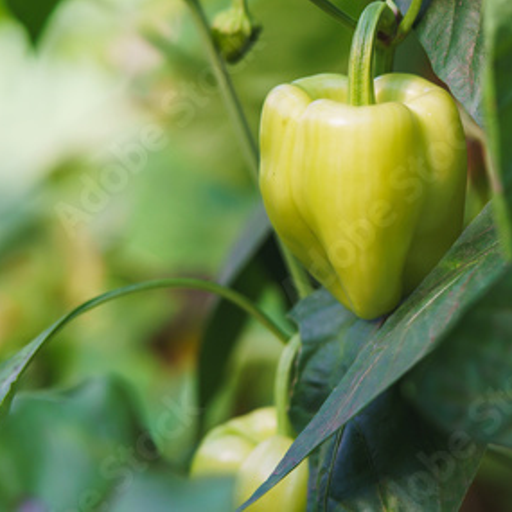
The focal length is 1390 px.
Quick one: is the small unripe pepper seen at (363, 184) under 1.2 inches wide?
[A] Yes
[B] No
Answer:
B
The pepper stem seen at (367, 52) is how far from the camera?
[A] 19 inches
[B] 9 inches
Answer:
A
Please determine how far apart the pepper stem seen at (367, 52) and the small unripe pepper seen at (363, 184) are.
[A] 4 inches
[B] 2 inches
Answer:
B
